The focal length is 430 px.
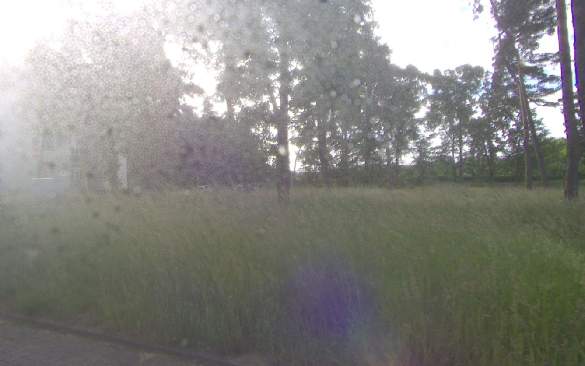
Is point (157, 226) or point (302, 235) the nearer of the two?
point (302, 235)

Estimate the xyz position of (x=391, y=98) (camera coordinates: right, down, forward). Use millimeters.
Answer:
(10539, -8782, 47790)

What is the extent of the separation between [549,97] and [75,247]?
54.5m

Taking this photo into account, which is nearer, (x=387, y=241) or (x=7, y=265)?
(x=387, y=241)

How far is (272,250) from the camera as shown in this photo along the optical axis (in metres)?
4.00

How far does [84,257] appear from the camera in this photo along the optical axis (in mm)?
4723

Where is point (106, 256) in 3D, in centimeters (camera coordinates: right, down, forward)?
(-232, 89, 515)

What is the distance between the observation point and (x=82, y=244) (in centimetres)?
493

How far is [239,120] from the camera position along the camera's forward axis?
19774 millimetres

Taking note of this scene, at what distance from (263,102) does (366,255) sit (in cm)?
1528

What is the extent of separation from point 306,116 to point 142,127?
1220cm

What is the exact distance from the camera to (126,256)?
470cm

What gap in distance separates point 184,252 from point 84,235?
1591mm

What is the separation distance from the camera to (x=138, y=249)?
4.47m

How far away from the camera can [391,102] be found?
165ft

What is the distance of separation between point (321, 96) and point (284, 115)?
1.87 m

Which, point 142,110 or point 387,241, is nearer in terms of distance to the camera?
point 387,241

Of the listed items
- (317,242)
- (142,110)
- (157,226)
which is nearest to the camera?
(317,242)

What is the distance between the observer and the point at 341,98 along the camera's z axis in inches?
746

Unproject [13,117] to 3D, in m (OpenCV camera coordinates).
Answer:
(-30.02, -6.77, 43.61)

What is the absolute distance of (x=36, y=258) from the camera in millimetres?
5156

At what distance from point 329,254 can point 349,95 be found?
51.7 feet

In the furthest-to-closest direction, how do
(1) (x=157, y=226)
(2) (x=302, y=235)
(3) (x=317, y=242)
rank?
(1) (x=157, y=226) → (2) (x=302, y=235) → (3) (x=317, y=242)
